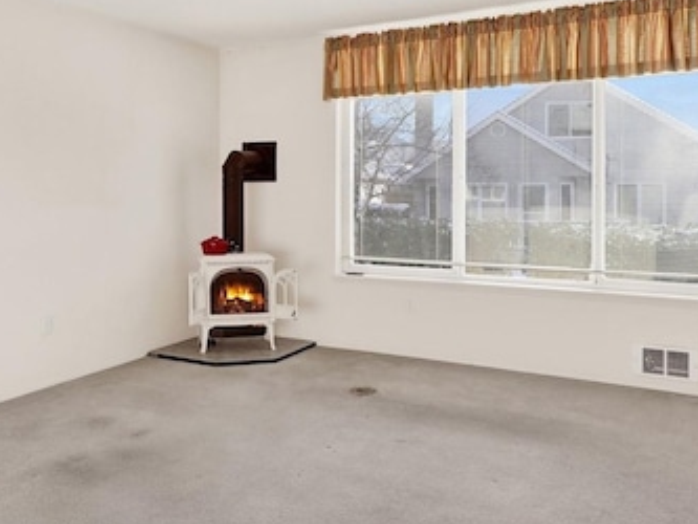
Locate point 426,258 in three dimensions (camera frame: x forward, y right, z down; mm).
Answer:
(5632, 573, -33)

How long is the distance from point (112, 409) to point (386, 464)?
1.69 metres

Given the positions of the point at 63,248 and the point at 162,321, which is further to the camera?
the point at 162,321

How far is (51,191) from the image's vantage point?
178 inches

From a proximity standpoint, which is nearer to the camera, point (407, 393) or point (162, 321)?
point (407, 393)

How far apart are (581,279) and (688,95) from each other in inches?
53.3

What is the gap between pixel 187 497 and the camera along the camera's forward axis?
3.01 metres

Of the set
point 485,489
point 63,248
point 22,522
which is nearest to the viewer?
point 22,522

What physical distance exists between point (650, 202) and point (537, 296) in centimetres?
94

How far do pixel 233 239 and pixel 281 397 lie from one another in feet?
5.43

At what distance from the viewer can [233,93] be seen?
19.9 feet

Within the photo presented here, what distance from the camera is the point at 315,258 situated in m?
5.90

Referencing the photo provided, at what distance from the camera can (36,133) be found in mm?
4380

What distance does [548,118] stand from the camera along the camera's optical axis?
16.9ft

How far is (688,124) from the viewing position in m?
4.75

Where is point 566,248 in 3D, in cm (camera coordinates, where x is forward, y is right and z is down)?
(517, 147, -10)

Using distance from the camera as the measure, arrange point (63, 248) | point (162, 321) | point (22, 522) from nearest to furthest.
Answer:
point (22, 522), point (63, 248), point (162, 321)

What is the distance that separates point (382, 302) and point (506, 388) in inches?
49.1

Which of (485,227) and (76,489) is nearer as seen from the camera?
(76,489)

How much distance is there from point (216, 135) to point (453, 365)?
2726 mm

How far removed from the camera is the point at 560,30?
4844 mm

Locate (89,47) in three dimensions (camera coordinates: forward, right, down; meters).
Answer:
(4.74, -1.79, -1.48)

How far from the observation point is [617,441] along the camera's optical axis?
3869 millimetres
